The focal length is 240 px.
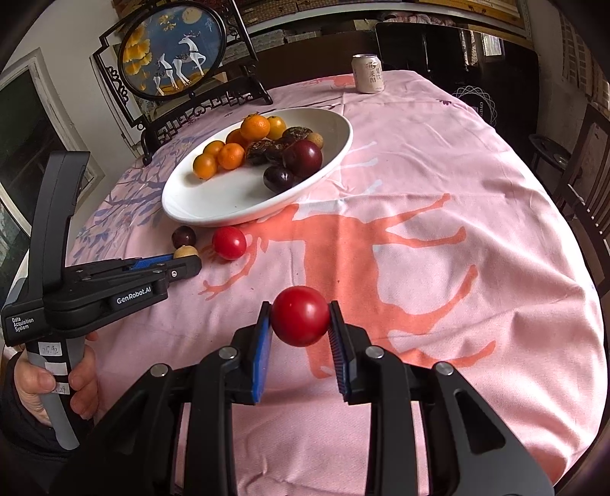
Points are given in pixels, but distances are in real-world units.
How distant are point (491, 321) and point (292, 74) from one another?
4.242 feet

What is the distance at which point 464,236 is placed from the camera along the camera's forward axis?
14.9cm

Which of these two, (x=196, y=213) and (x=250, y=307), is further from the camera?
(x=196, y=213)

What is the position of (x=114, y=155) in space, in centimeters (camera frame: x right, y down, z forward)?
(-120.0, -60.1, 105.1)

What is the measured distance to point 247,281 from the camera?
0.19m

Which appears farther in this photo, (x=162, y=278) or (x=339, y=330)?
(x=162, y=278)

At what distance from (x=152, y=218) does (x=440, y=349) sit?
14.71 inches

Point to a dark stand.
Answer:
(172, 53)

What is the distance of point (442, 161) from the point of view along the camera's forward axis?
21.0 centimetres

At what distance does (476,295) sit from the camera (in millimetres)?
124

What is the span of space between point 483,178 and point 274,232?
222mm

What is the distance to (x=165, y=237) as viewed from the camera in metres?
0.26

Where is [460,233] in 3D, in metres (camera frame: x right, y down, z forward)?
(0.124, -0.012, 0.153)

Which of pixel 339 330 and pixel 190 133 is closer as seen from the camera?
pixel 339 330

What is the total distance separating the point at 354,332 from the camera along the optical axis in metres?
0.09

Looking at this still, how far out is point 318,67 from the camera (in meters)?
0.92

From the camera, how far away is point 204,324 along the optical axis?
170 mm

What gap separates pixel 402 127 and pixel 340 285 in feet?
0.84
